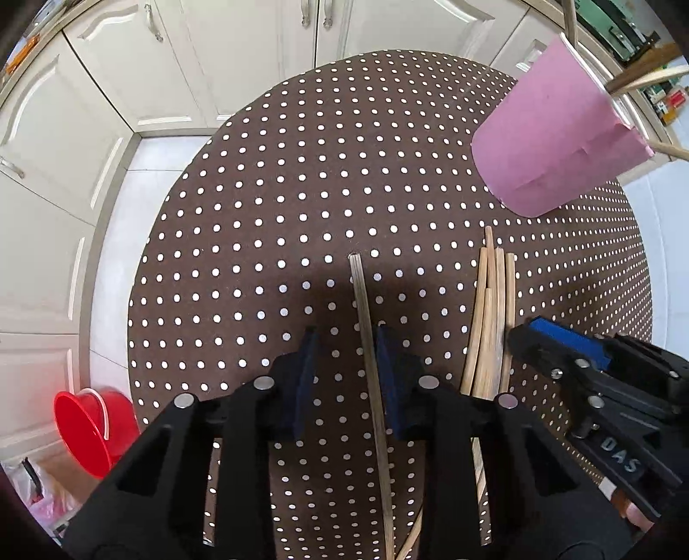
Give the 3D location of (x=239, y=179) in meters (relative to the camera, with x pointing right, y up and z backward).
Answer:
(-0.059, 0.048, -0.134)

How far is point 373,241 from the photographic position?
136 millimetres

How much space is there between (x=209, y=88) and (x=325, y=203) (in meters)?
0.79

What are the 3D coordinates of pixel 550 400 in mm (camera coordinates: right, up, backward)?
(147, -97, -131)

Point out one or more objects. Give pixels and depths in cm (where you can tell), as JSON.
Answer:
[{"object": "red bucket", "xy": [91, 431]}, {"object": "pink cup", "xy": [551, 142], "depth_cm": 9.2}, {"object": "single chopstick", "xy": [362, 302], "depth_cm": 12.9}, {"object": "brown dotted table", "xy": [302, 172], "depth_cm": 13.9}]

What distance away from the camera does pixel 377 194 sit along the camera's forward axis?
0.14 m

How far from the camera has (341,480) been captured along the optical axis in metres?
0.11

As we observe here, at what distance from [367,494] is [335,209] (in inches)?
6.42

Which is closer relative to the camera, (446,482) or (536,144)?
(446,482)

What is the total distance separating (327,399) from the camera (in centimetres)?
11.9

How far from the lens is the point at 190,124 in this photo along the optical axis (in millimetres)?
764

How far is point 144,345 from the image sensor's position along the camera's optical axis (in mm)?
111

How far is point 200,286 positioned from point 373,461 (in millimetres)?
131

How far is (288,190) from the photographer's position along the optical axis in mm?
136

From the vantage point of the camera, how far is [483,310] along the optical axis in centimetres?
13.4

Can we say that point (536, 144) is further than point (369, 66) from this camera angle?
No

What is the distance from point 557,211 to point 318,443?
9.10 inches

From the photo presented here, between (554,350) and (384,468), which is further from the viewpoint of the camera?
(384,468)
